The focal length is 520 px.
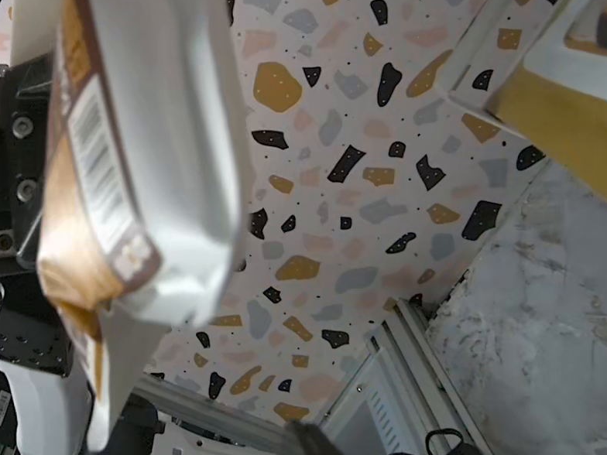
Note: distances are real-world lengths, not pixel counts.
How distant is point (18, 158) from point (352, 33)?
1.848 ft

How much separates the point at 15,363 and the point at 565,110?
12.36 inches

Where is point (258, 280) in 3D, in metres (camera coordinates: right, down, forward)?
(-0.070, 0.071, 0.796)

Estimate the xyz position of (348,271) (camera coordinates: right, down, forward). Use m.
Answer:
(0.054, 0.055, 0.812)

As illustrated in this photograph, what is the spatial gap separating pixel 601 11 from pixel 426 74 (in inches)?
20.60

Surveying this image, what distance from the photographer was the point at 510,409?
643 millimetres

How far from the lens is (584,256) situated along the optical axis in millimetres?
631

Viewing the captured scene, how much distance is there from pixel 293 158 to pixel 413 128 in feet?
0.494

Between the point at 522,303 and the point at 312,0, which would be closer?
the point at 312,0

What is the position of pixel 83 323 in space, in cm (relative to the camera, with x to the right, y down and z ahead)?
(-4.1, 1.7, 9.3)

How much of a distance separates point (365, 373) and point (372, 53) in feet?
1.402

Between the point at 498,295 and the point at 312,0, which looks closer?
the point at 312,0

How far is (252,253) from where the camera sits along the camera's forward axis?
0.775m

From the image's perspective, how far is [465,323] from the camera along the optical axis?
72.7cm

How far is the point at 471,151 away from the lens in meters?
0.756

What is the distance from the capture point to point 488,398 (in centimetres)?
66.9

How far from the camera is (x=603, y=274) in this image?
60.8cm

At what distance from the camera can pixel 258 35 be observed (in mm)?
635

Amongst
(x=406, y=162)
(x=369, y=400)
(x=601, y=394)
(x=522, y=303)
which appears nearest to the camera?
(x=601, y=394)

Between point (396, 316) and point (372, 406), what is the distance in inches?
4.74

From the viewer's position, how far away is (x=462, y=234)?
0.811 meters

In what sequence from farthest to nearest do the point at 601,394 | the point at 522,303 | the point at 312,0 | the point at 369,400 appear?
1. the point at 369,400
2. the point at 522,303
3. the point at 312,0
4. the point at 601,394
